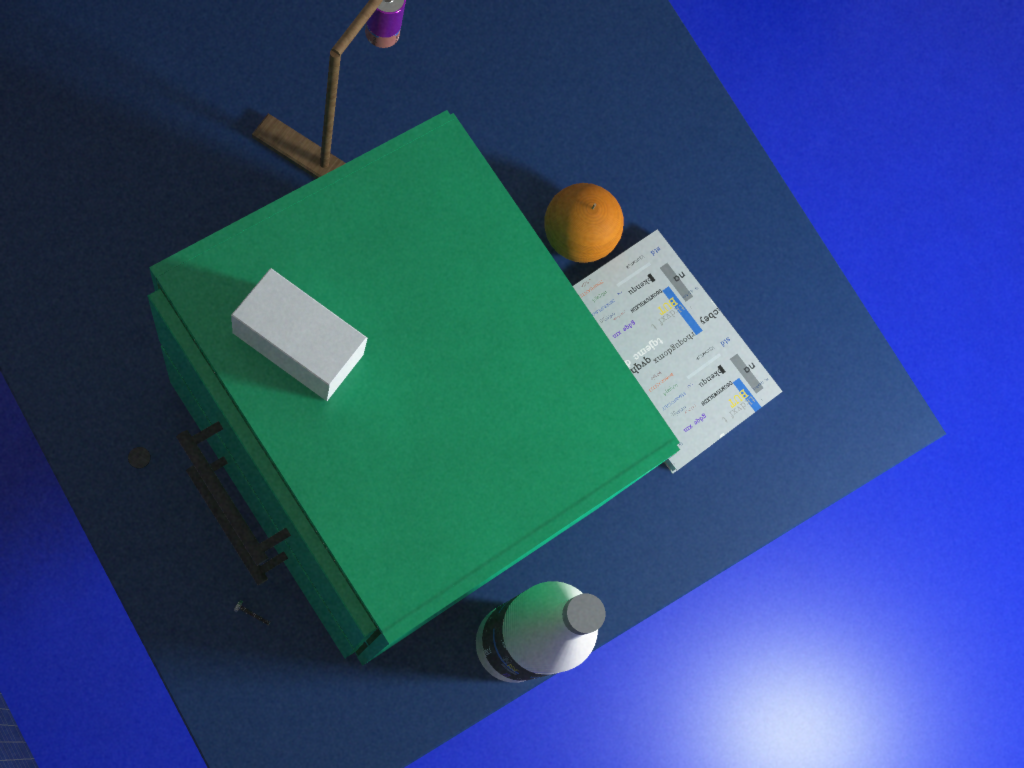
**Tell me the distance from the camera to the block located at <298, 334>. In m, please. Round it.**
1.0m

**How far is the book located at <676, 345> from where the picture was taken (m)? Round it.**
1.4m

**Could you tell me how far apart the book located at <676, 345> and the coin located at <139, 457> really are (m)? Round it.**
0.6m

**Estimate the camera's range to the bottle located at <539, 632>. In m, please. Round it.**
1.0m

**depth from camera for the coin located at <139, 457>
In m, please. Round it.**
1.2m

